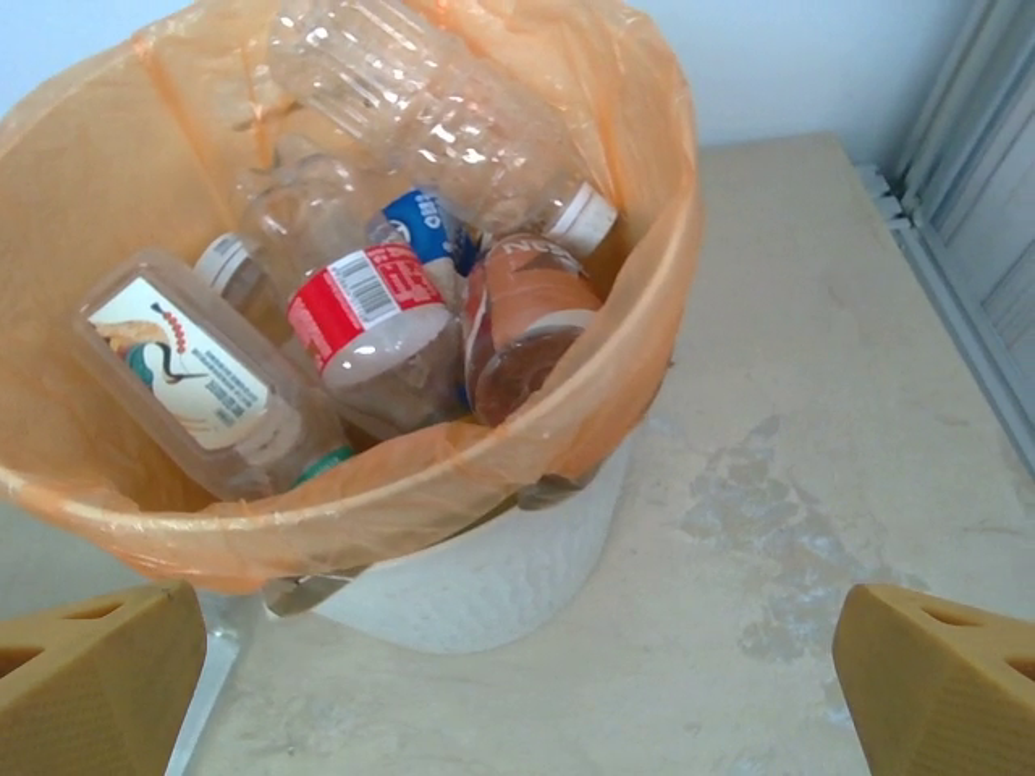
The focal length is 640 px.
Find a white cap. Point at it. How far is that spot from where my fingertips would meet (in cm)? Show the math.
Where the fingertips would meet: at (518, 613), depth: about 9.4 cm
White cap: at (587, 219), depth: about 29.1 cm
Ahead = object depth - fingertip depth = 29.1 - 9.4 = 19.7 cm
Right of the fingertips: about 3.3 cm
Down from the fingertips: about -10.9 cm
Distance = sqrt(ahead^2 + right^2 + down^2) = sqrt(19.7^2 + 3.3^2 + (-10.9)^2) = 22.8 cm
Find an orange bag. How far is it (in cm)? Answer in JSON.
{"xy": [123, 157], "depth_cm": 28.2}
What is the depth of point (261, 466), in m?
0.24
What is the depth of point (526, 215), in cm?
29.7
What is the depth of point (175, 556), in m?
0.16
